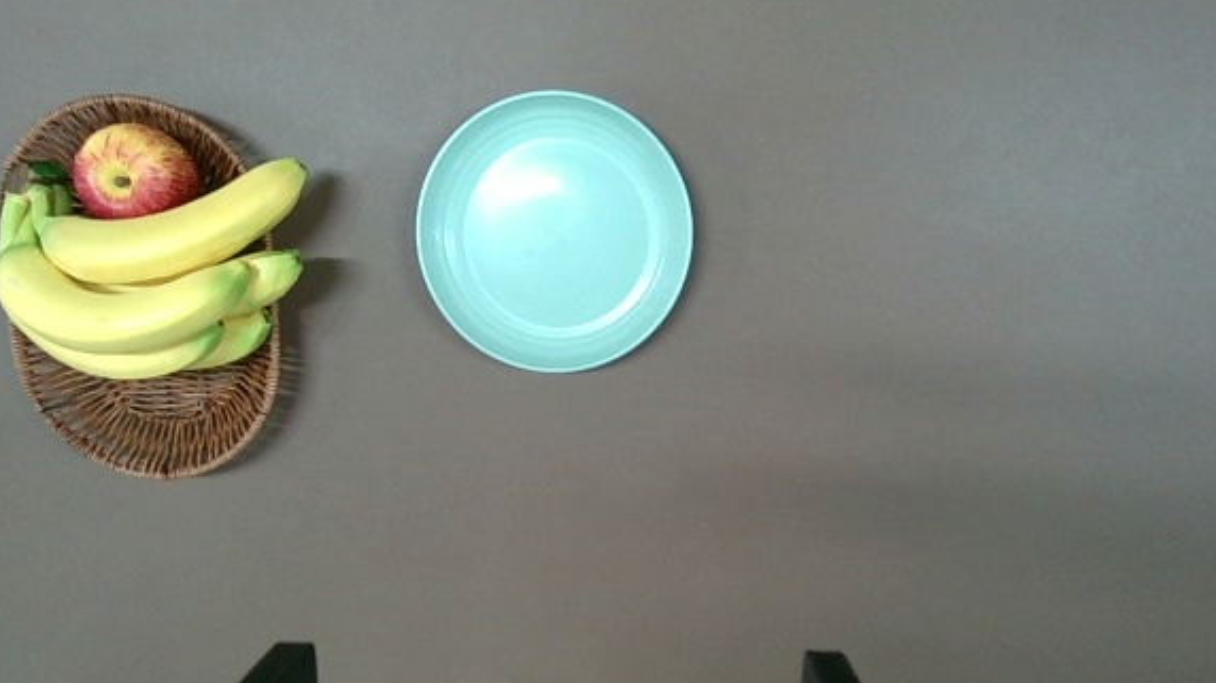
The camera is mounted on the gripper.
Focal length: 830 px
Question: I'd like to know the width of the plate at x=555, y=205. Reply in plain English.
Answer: Edge to edge, the plate at x=555, y=205 spans 0.196 m.

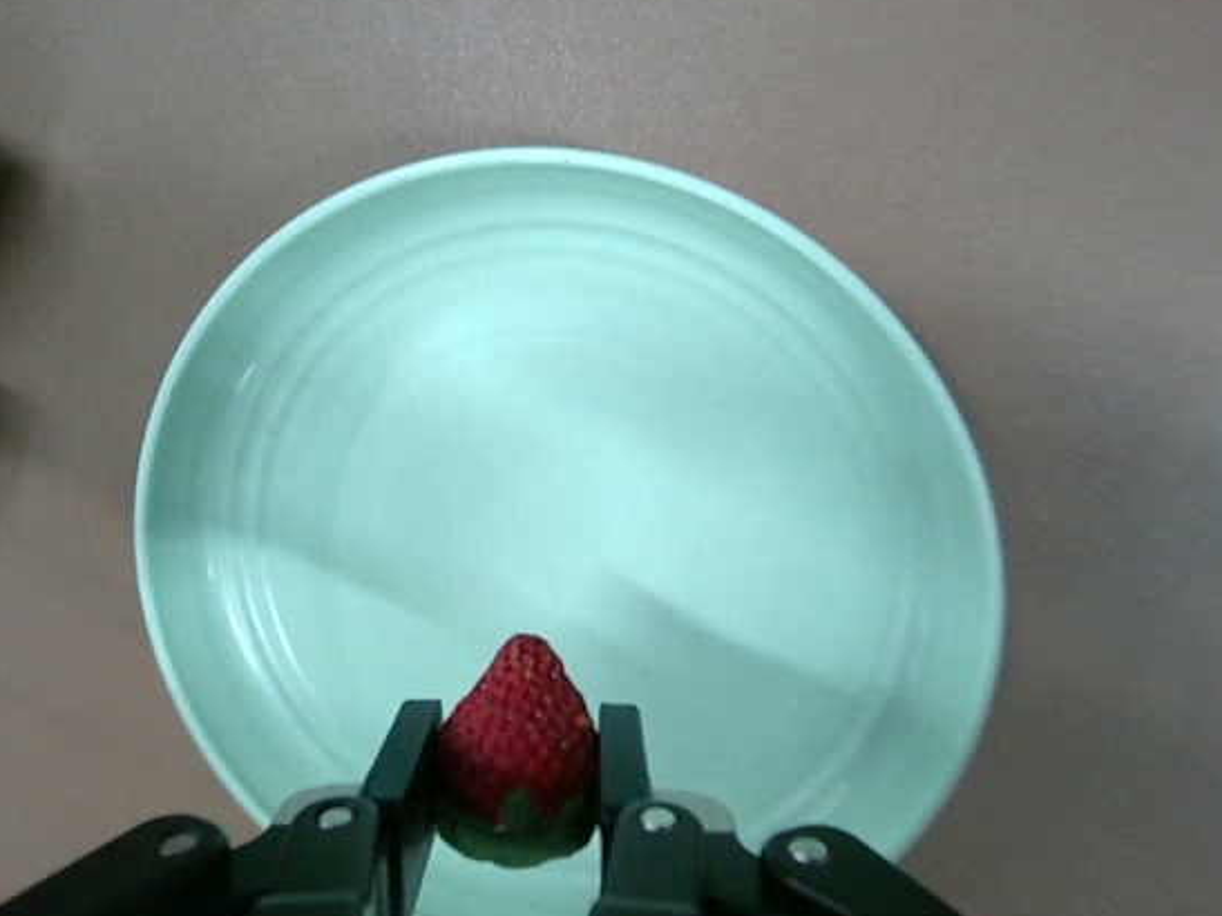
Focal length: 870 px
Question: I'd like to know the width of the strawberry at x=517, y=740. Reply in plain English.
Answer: Edge to edge, the strawberry at x=517, y=740 spans 0.026 m.

